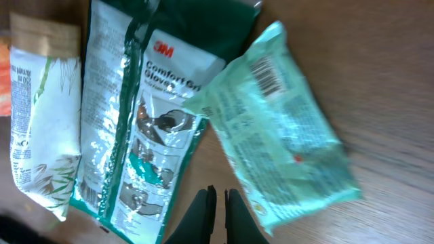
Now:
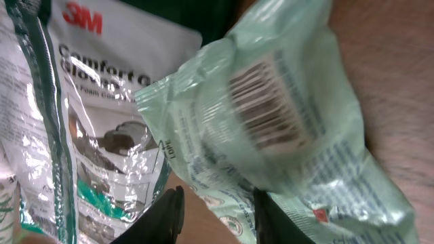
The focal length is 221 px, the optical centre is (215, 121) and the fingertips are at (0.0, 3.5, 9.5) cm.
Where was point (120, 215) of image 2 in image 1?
[155, 181]
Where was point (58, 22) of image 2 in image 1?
[150, 50]
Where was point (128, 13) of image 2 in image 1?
[187, 48]
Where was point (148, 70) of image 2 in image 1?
[193, 78]
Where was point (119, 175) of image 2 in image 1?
[162, 147]
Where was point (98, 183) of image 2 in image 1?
[146, 153]
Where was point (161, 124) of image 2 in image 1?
[204, 100]
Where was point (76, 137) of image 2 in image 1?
[140, 119]
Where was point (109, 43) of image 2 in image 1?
[174, 62]
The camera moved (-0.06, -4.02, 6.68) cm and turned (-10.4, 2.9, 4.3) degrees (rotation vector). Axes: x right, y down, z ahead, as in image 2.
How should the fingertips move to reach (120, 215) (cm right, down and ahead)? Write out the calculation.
Same point in image 1: (155, 181)
Lens distortion: small
Without the rotation = (155, 181) rotated by (10.4, -2.9, -4.3) degrees = (148, 145)
Shift in y = 145 - 215 = -70 px
Pixels from centre = 145 - 121 = 24 px
Depth = (focal length * move down - pixels from centre * move ahead) / shift = (221 * (-4.02) - 24 * 6.68) / (-70) = (-888.42 - 160.32) / (-70) = -1048.74 / (-70) = 15.0 cm
Right of the camera = (x - centre x) * depth / focal length = (120 - 215) * 15.0 / 221 = -6.4 cm
Down from the camera = (y - centre y) * depth / focal length = (215 - 121) * 15.0 / 221 = 6.4 cm
From the fingertips = (right, down, depth) - fingertips = (-6.4, 6.4, 15.0) - (0.0, 3.5, 9.5) = (-6.4, 2.9, 5.5) cm
Between the fingers? no
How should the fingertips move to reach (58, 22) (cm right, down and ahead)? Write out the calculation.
Same point in image 1: (150, 50)
Lens distortion: small
Without the rotation = (150, 50) rotated by (10.4, -2.9, -4.3) degrees = (125, 7)
Shift in x = 125 - 58 = 67 px
Pixels from centre = 125 - 215 = -90 px
Depth = (focal length * move right - pixels from centre * move ahead) / shift = (221 * (-0.06) - (-90) * 6.68) / 67 = (-13.26 - (-601.2)) / 67 = 587.94 / 67 = 8.8 cm
Right of the camera = (x - centre x) * depth / focal length = (58 - 215) * 8.8 / 221 = -6.3 cm
Down from the camera = (y - centre y) * depth / focal length = (22 - 121) * 8.8 / 221 = -3.9 cm
From the fingertips = (right, down, depth) - fingertips = (-6.3, -3.9, 8.8) - (0.0, 3.5, 9.5) = (-6.3, -7.4, -0.7) cm
Between the fingers? no
